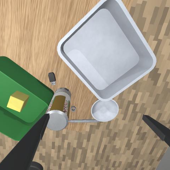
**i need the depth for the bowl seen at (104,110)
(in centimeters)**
37.8

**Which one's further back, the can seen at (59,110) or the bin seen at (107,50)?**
bin

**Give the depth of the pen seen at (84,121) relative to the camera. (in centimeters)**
38.1

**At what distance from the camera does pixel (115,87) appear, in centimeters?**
31.8

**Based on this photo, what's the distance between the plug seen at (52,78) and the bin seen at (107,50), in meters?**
0.176

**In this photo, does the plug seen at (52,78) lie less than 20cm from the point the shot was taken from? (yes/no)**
no

